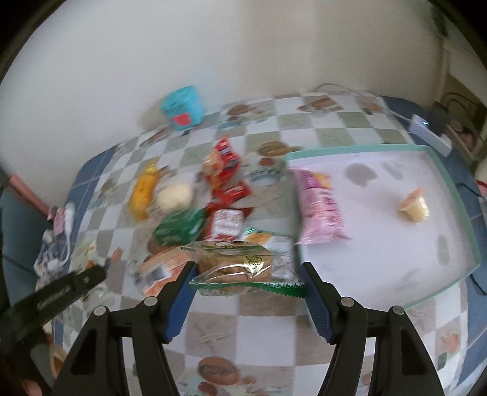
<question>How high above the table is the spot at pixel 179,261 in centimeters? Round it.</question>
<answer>Approx. 3 cm</answer>
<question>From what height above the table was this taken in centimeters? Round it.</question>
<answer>Approx. 22 cm</answer>
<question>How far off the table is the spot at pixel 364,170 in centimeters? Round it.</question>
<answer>Approx. 0 cm</answer>
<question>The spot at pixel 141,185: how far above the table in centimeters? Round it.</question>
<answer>Approx. 5 cm</answer>
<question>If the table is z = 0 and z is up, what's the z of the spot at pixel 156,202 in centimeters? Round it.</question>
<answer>Approx. 3 cm</answer>
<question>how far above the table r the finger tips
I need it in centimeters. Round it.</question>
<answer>Approx. 9 cm</answer>
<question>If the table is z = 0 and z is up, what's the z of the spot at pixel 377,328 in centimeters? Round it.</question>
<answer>Approx. 14 cm</answer>
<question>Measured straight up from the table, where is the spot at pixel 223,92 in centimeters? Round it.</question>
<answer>Approx. 4 cm</answer>
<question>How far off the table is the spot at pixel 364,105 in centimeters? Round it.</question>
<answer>Approx. 0 cm</answer>
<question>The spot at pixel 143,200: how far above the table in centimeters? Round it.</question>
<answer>Approx. 4 cm</answer>
